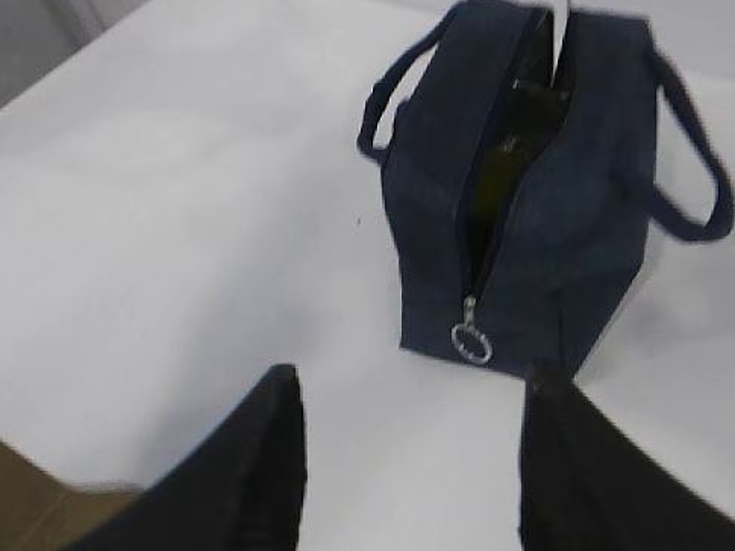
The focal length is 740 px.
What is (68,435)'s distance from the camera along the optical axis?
566 millimetres

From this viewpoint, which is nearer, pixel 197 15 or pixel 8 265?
pixel 8 265

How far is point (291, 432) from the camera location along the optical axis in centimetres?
10.9

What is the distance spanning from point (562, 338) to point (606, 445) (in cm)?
39.3

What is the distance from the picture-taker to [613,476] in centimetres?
8.4

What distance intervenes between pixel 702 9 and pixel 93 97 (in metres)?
0.630

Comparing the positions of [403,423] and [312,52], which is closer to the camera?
[403,423]

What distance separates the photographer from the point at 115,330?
2.039 feet

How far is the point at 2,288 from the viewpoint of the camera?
26.53 inches

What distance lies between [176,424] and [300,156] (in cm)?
28.7

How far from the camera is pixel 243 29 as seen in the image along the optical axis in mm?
879

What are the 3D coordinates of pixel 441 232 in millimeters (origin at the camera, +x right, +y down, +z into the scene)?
(42, -24, 417)

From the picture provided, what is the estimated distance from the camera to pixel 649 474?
0.084m

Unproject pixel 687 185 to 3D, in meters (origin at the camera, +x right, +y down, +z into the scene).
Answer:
(0.270, -0.076, 0.613)

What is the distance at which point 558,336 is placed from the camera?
0.470 meters

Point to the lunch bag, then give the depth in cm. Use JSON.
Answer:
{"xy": [562, 194], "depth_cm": 39.3}

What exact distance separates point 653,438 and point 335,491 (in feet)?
0.696

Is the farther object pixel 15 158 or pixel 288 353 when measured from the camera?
pixel 15 158
